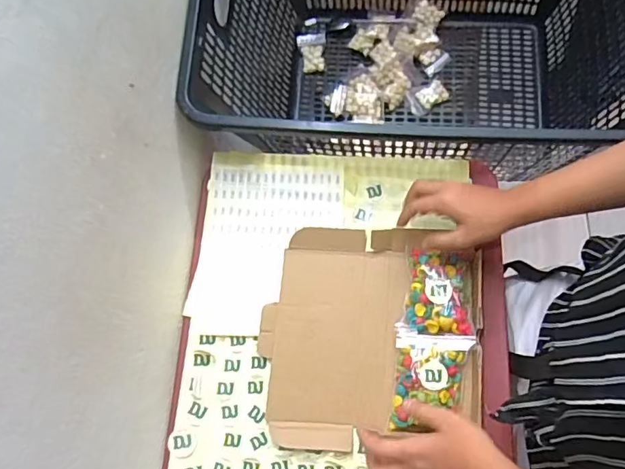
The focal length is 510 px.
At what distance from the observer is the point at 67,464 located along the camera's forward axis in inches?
16.43

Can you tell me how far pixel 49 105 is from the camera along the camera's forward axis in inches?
15.21

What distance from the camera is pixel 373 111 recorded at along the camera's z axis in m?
0.863

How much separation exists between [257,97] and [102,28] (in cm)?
34.5

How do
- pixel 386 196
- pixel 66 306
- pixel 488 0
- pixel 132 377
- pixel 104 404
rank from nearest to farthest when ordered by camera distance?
pixel 66 306, pixel 104 404, pixel 132 377, pixel 386 196, pixel 488 0

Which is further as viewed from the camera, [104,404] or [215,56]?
[215,56]

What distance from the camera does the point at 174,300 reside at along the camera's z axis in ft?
1.959

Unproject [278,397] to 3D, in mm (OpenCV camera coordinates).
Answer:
(-34, 181, 579)

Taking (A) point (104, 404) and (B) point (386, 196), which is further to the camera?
(B) point (386, 196)

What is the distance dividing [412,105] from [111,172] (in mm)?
548

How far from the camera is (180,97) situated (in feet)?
1.919

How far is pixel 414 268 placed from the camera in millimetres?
578

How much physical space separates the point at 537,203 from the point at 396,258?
19.0cm

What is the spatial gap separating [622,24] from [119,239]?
0.955 metres

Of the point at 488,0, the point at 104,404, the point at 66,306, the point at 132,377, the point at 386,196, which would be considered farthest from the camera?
the point at 488,0

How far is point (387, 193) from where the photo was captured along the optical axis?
2.082 feet

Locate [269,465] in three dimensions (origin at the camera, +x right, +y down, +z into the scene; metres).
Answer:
(-0.043, 0.251, 0.566)

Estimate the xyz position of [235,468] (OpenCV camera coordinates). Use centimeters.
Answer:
(-8.0, 25.4, 57.1)

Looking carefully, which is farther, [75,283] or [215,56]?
[215,56]

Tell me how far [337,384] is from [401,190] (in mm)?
244

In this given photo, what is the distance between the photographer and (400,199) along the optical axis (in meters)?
0.630

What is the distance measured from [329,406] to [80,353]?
0.263m

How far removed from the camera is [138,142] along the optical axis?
1.671 ft
